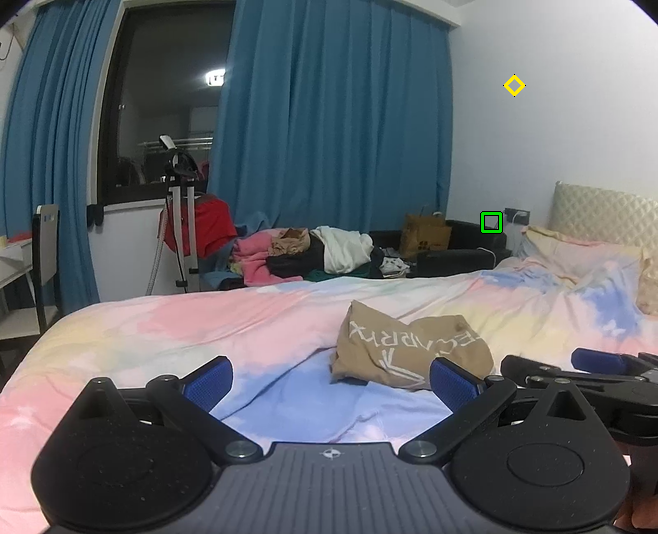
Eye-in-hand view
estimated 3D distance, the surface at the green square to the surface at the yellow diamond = 0.89 meters
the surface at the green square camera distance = 1.68 meters
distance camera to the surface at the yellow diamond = 1.28 meters
